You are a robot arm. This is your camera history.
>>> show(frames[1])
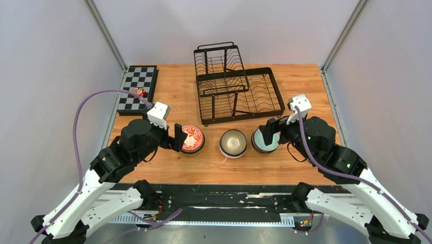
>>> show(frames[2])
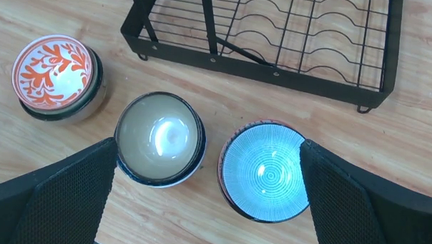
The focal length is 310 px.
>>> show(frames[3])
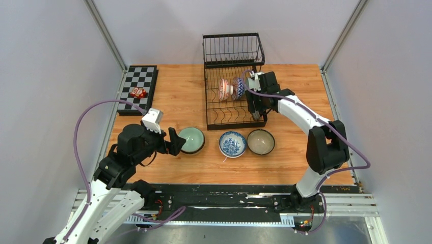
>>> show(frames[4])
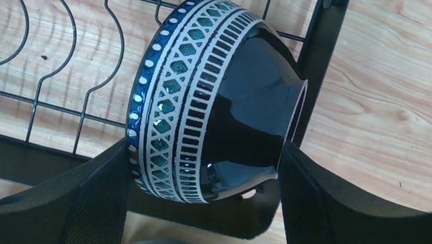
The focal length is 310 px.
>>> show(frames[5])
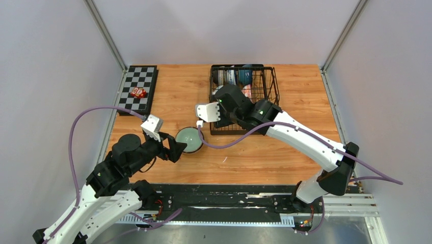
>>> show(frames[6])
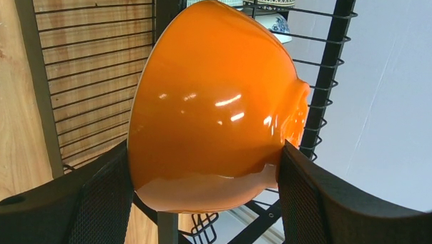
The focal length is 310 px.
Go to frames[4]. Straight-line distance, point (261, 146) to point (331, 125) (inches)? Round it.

5

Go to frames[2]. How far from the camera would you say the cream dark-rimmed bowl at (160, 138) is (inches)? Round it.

17

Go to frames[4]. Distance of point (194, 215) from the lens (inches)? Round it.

8

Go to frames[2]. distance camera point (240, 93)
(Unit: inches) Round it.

19

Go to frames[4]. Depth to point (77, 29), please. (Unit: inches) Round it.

9

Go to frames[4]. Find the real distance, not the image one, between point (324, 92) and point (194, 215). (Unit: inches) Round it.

5

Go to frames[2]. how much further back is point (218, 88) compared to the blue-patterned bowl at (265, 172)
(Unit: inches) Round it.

5

